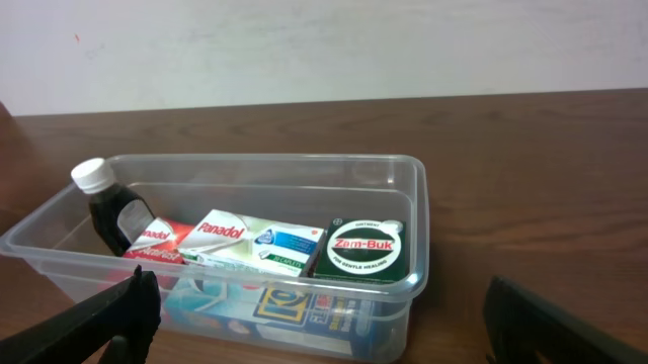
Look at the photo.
What is the fingertip distance to the dark green Zam-Buk box located at (362, 257)? I need it in centimetres. Round it.
15 cm
Give the along-axis distance from the fingertip plane to the dark bottle located at (119, 211). I need it in centimetres. Round it.
20 cm
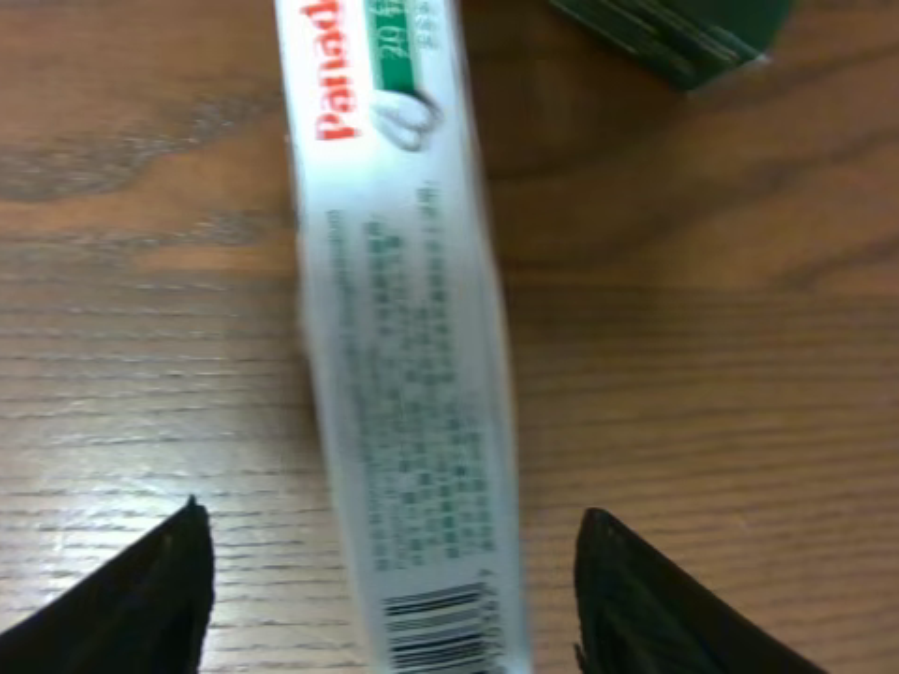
What is the fingertip distance to the dark green Zam-Buk box located at (692, 38)? I need it in centimetres. Round it.
11 cm
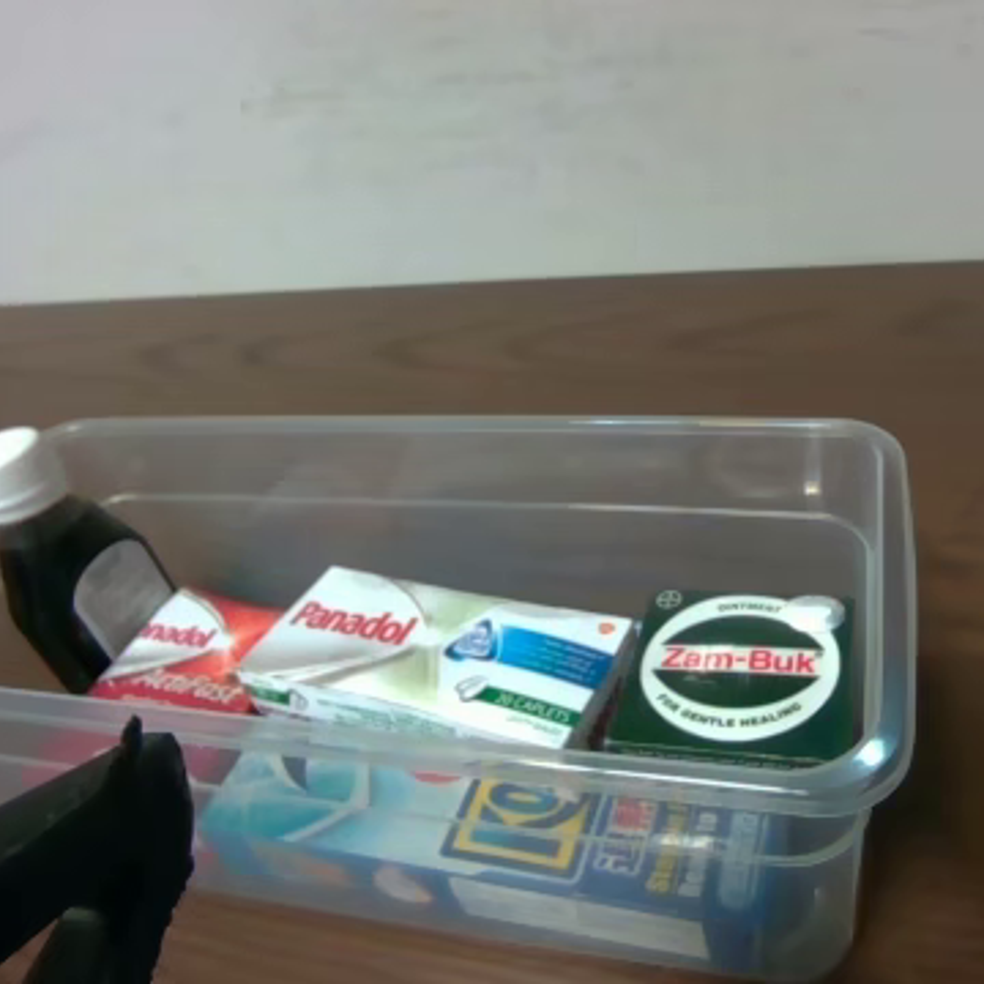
What is the fingertip distance to the dark green Zam-Buk box located at (739, 695)? I need it in centimetres. Round it.
15 cm
